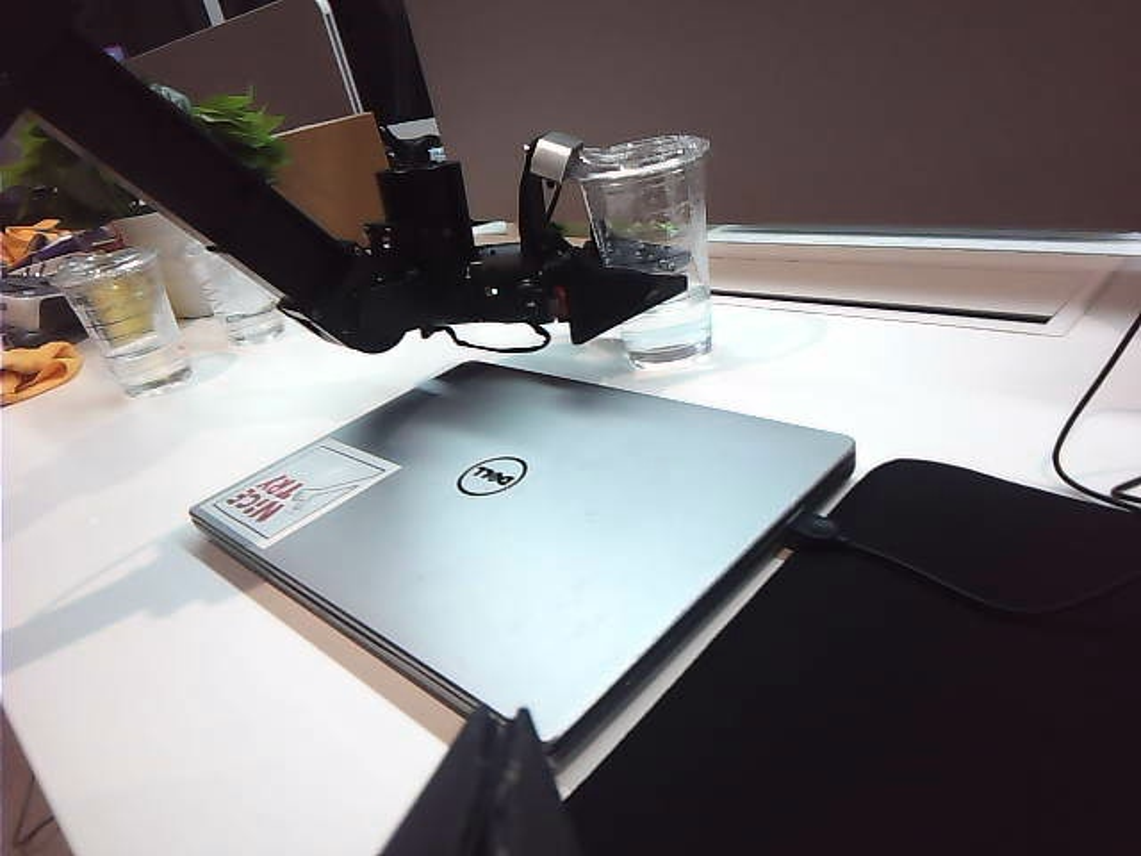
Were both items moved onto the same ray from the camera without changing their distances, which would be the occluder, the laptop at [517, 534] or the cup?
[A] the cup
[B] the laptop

B

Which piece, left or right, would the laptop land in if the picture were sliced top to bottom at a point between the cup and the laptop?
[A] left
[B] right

B

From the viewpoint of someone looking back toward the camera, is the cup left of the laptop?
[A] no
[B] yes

A

